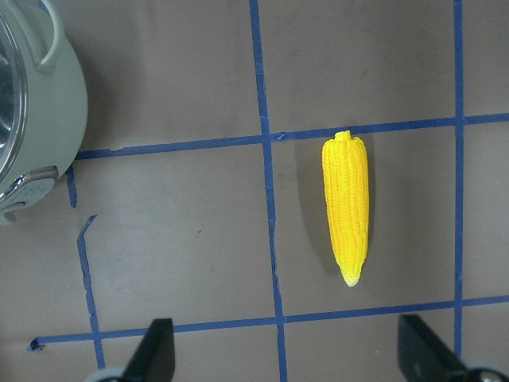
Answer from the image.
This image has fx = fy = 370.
Along the tool axis, the whole corn cob at (x=343, y=153) sits beyond the tool tip by 260 millimeters.
The alignment correction needed for the whole corn cob at (x=343, y=153) in the gripper's frame is 83 millimeters to the right and 75 millimeters up.
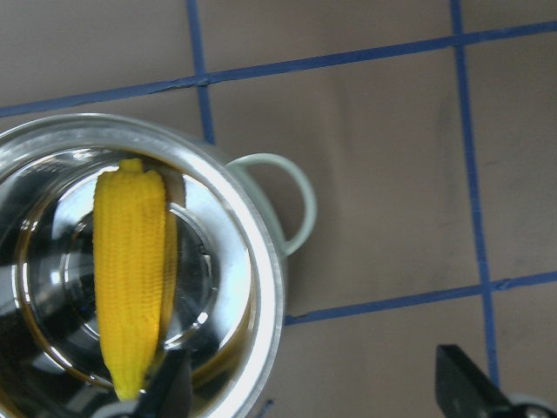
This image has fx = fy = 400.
Along the tool axis, the whole corn cob at (x=134, y=232) sits beyond the tool tip by 133 millimeters.
The alignment correction needed for the pot at (x=235, y=248) in the gripper's frame is 51 millimeters to the left and 8 millimeters up.
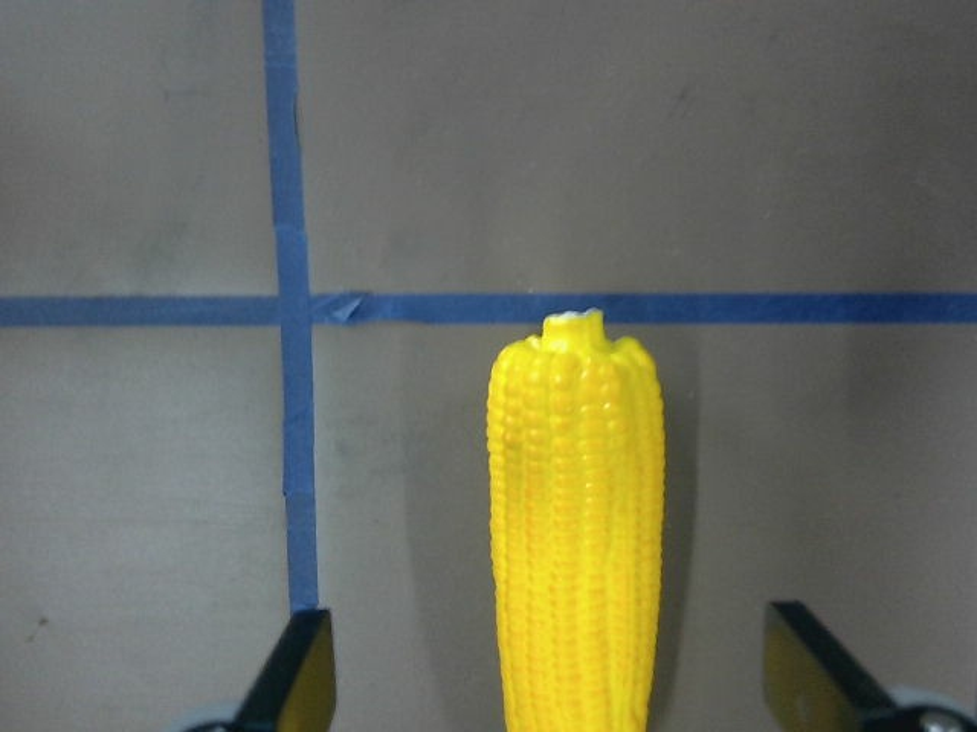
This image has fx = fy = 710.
Along the tool axis, the whole corn cob at (x=574, y=397) sits beyond the tool tip by 32 millimeters.
The alignment correction needed for the whole corn cob at (x=574, y=397) in the gripper's frame is 10 millimeters to the right and 47 millimeters up.
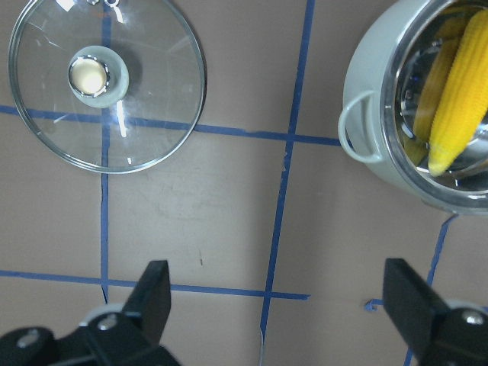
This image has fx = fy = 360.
Along the tool axis, the whole corn cob at (x=463, y=106) sits beyond the tool tip by 238 millimeters.
The alignment correction needed for the whole corn cob at (x=463, y=106) in the gripper's frame is 207 millimeters to the right and 72 millimeters up.
